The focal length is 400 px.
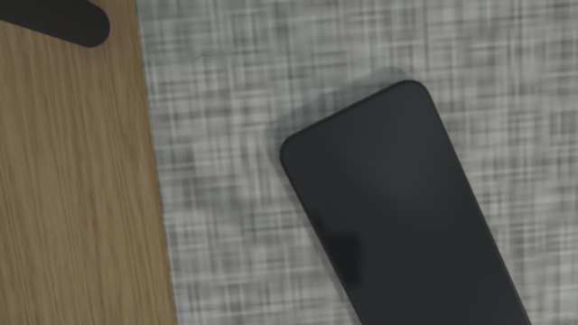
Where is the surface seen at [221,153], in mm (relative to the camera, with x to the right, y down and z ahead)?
(-33, -4, 197)

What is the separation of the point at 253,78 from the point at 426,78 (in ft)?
0.273

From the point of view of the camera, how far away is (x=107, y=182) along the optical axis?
35.06 inches

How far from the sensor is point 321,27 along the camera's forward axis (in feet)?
0.623

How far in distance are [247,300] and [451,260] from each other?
10.4 cm

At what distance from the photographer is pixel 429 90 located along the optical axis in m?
0.195

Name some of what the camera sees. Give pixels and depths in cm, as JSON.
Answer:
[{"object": "phone", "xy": [400, 214], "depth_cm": 19.4}]

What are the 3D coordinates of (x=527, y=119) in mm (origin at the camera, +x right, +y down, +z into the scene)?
(117, -21, 198)

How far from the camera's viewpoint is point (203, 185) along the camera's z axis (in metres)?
0.199

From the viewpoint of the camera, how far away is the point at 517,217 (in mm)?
204

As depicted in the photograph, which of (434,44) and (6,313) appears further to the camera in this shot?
(6,313)

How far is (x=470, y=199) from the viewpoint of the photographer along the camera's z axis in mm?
194

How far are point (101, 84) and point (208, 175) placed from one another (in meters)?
0.776

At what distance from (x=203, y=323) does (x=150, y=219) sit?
746 mm

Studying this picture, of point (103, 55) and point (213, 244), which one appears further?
point (103, 55)

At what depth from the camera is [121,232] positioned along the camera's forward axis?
0.906 meters

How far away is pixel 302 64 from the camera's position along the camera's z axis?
0.630 ft
